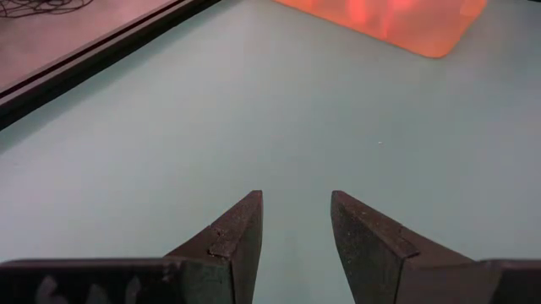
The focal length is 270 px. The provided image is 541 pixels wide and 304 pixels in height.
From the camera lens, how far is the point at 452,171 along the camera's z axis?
18.6 centimetres

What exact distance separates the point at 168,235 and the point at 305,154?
10.1 cm

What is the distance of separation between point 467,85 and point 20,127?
1.189ft

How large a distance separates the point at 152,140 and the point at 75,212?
6.4 cm

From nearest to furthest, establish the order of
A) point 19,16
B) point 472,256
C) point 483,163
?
point 472,256 < point 483,163 < point 19,16

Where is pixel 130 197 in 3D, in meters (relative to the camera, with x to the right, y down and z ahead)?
(-0.088, 0.027, 0.169)

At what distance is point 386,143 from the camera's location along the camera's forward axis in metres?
0.199

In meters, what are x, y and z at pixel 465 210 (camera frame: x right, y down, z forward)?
(0.120, 0.035, 0.169)

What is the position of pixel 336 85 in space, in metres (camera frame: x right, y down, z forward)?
(0.055, -0.060, 0.237)

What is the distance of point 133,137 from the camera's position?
0.646 feet

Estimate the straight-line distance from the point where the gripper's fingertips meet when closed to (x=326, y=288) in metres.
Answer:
0.062

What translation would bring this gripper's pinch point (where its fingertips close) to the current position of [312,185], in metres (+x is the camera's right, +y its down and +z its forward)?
(0.015, 0.001, 0.068)

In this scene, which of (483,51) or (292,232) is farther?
(483,51)

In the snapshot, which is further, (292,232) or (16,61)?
(16,61)

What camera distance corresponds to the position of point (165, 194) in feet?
0.560

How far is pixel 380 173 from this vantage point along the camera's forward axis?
184mm

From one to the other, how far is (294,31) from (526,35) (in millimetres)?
247

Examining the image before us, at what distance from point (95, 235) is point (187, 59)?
167 mm

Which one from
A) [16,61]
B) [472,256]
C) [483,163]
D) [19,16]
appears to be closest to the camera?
[472,256]

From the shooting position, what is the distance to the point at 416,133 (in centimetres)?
20.6

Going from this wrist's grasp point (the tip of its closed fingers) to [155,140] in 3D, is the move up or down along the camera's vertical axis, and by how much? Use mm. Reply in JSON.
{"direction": "up", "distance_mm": 29}

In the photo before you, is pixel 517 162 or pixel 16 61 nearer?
pixel 517 162

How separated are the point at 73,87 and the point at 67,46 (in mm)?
57

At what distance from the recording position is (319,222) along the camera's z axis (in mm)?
163

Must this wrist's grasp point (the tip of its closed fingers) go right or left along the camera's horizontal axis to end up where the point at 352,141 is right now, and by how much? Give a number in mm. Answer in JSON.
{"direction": "right", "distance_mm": 48}

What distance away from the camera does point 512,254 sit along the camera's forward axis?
0.153 m

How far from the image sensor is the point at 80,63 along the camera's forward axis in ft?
0.728
